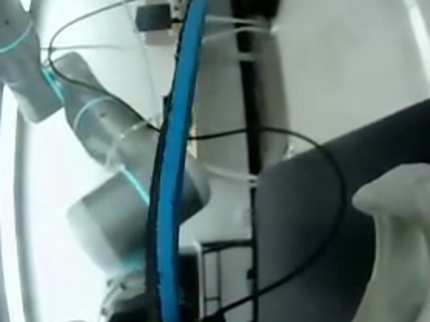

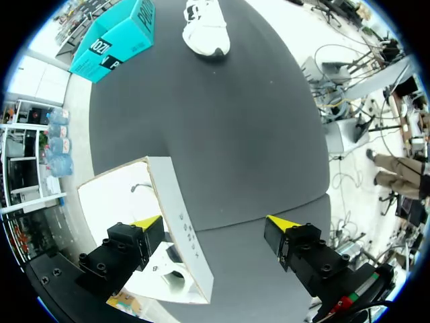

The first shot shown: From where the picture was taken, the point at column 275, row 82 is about 9ft away.
